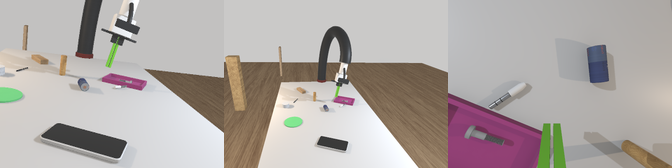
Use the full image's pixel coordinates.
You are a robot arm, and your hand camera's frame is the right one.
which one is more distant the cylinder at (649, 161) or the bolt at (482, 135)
It's the cylinder.

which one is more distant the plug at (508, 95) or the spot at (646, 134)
It's the spot at (646, 134).

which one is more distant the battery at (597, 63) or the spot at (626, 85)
It's the spot at (626, 85).

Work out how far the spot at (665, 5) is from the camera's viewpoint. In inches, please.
Approximately 9.2 in.

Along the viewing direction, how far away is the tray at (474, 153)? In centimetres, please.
Estimated at 16.0 cm.

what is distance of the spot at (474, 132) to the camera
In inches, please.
Its depth is about 5.9 in.

